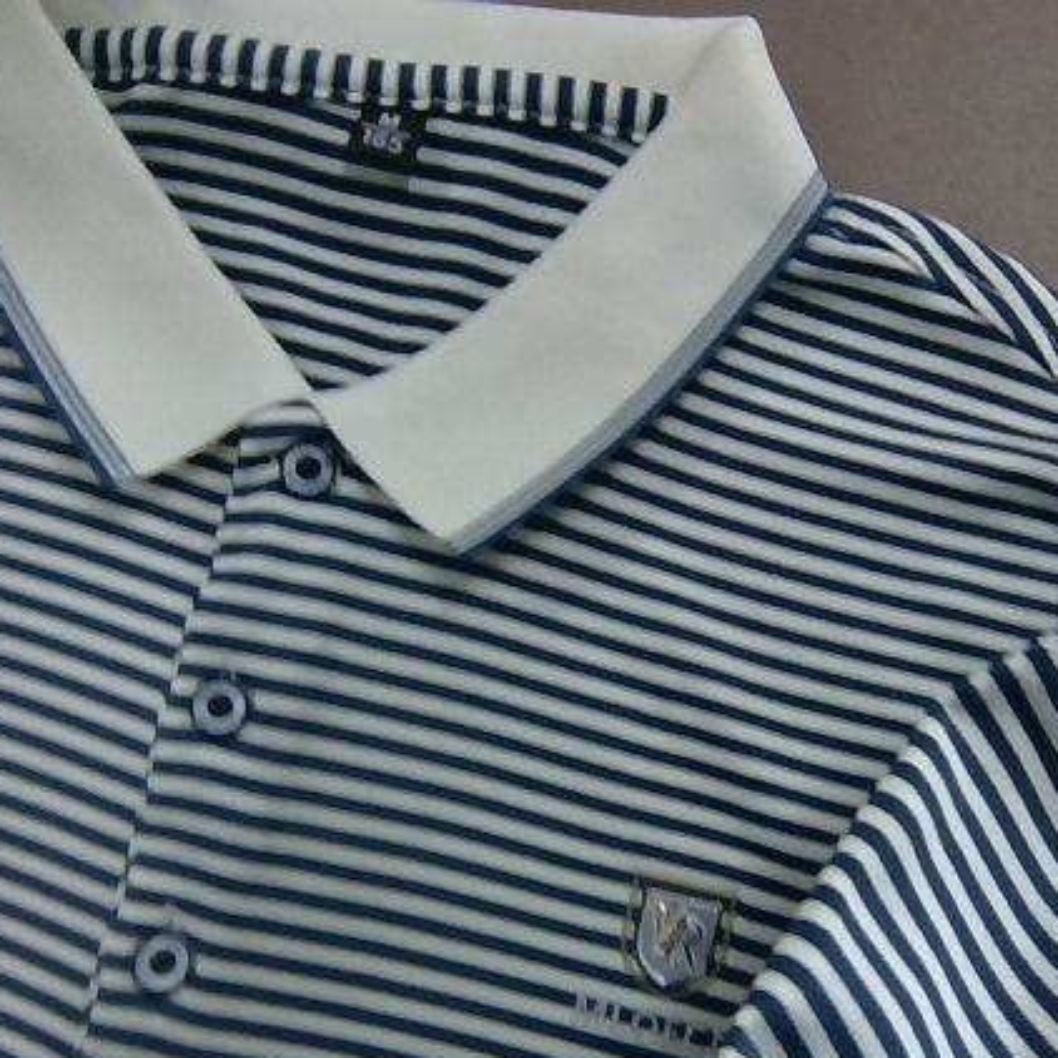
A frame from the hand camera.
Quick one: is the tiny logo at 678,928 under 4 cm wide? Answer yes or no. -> yes
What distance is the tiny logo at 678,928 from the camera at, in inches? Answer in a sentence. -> The camera sees the tiny logo at 678,928 at a depth of 8.9 in.
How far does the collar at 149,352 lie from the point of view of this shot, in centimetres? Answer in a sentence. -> The camera is separated from the collar at 149,352 by 23.6 cm.
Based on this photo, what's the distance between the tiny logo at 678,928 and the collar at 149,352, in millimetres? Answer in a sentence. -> As the crow flies, the tiny logo at 678,928 to the collar at 149,352 is 157 mm.
